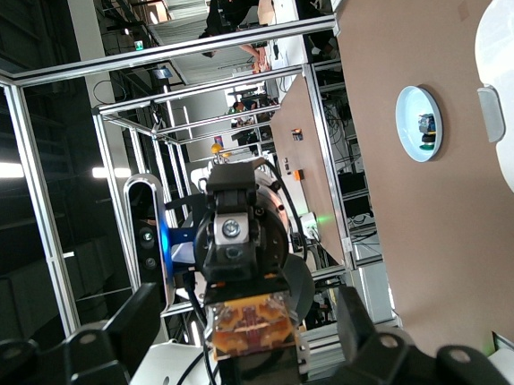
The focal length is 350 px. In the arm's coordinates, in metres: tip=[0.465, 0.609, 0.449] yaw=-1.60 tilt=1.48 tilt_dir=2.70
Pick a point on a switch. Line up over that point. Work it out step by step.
Switch: at (251, 327)
Spot straight below the gripper: right of the image
Offset right in the image ≈ 0.010 m (measured in the arm's xy plane; from this camera angle, the point appears left of the landing spot)
Offset up in the image ≈ 0.025 m
Image right, in the arm's axes = (cos(yaw), sin(yaw)) = (cos(-1.60), sin(-1.60)) = (-0.029, -1.000)
Image up, in the arm's axes = (-sin(yaw), cos(yaw)) = (1.000, -0.029)
Move = offset right × image right + offset up × image up = 0.010 × (-0.029, -1.000) + 0.025 × (1.000, -0.029) = (0.025, -0.011) m
Goal = tip + move = (0.465, 0.609) + (0.025, -0.011) = (0.490, 0.598) m
Distance to move = √(0.025² + (-0.011)²) = 0.027 m
Lined up before moving (within 0.02 m)? 0.027 ≥ 0.02, so no
